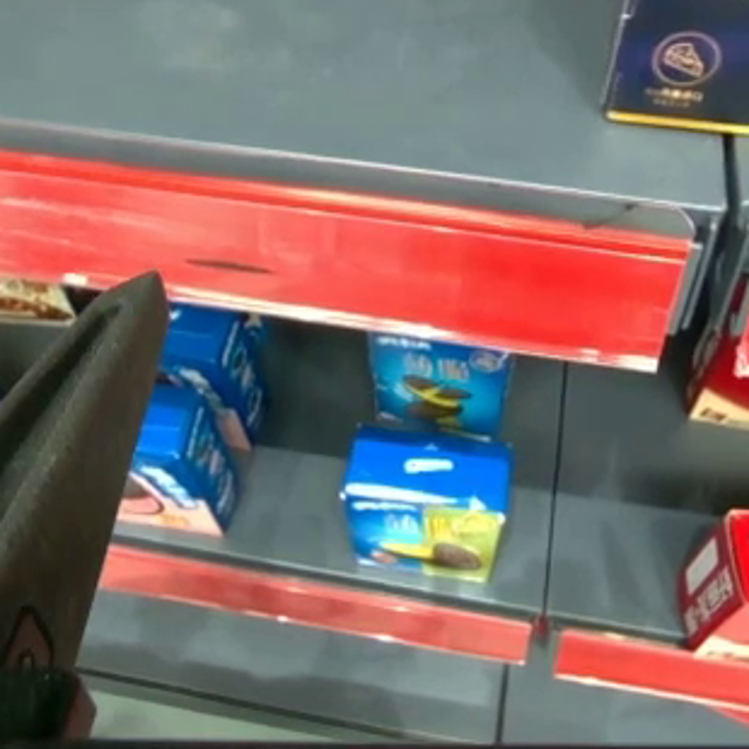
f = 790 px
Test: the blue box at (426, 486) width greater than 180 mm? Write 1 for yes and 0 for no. 0
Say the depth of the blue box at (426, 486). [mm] 475 mm
